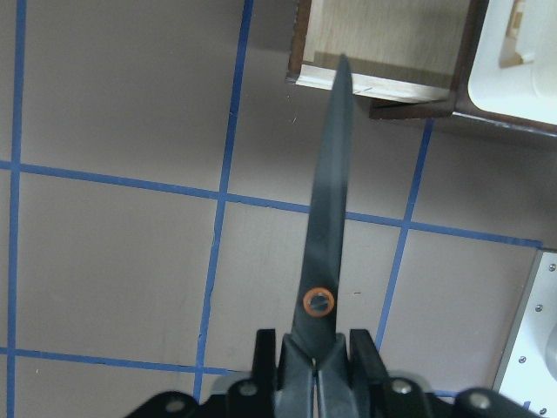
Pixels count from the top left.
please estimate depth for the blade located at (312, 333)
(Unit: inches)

5.7in.

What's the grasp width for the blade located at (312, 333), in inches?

0.5in.

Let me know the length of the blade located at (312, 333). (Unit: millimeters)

96mm.

